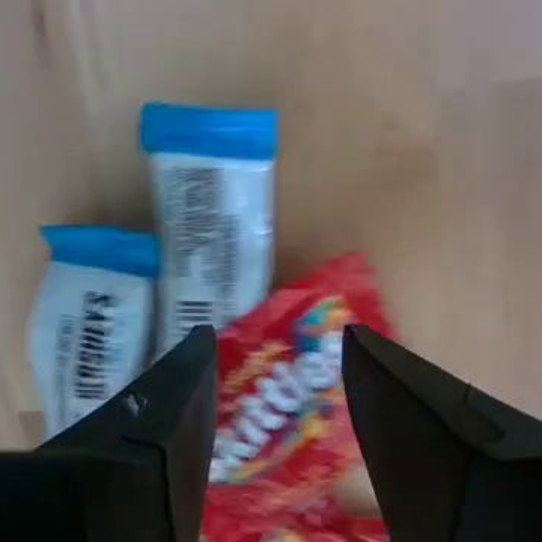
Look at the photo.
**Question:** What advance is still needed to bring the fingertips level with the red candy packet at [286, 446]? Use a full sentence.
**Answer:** Only counting the approach direction, the red candy packet at [286, 446] is forward of the fingertip plane by 1.3 cm.

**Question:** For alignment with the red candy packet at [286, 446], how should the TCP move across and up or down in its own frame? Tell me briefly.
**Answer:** Move 0.1 cm right and 3.8 cm down.

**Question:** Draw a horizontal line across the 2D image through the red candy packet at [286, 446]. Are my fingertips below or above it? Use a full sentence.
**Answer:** In the 2D image, the fingertips are above the red candy packet at [286, 446].

